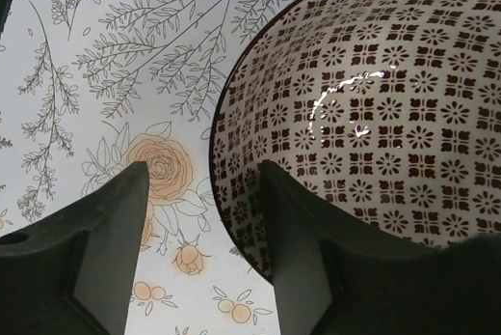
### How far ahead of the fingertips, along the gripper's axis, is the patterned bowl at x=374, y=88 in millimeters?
Along the gripper's pointing direction, the patterned bowl lies ahead of the fingertips by 29 millimetres.

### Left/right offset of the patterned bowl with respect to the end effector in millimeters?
The off-center distance of the patterned bowl from the gripper centerline is 70 millimetres to the right.

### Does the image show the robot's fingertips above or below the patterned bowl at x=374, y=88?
The robot's fingertips appear below the patterned bowl at x=374, y=88 in the image.

